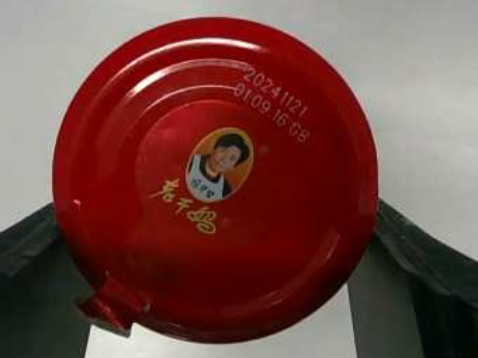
- Hey, how wide's the red lid located at 217,180? (in cm) Use a full sentence.
- In reality, the red lid located at 217,180 is 6.4 cm wide.
- What depth does the camera see the red lid located at 217,180 at? (in cm) Use a full sentence.
- Looking through the camera, the red lid located at 217,180 is about 10.7 cm away.
